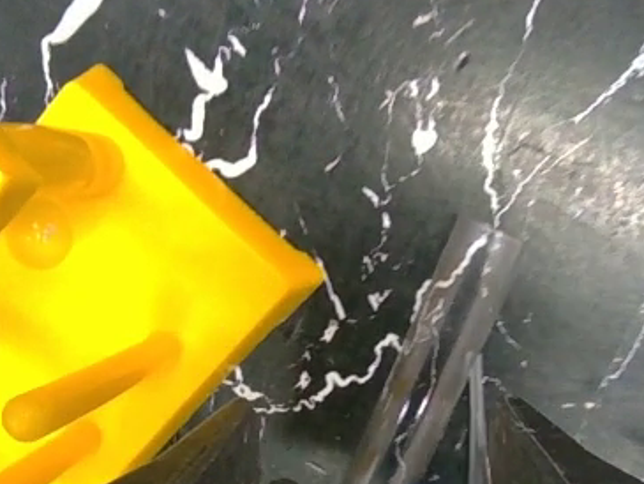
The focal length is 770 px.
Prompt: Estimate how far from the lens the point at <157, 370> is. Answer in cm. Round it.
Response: 19

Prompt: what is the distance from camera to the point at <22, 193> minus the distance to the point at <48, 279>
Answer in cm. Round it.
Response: -8

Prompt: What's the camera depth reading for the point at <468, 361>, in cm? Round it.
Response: 19

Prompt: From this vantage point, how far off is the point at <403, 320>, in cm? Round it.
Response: 20

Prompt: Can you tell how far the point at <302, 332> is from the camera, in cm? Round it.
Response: 20

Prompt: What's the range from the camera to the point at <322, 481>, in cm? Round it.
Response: 20

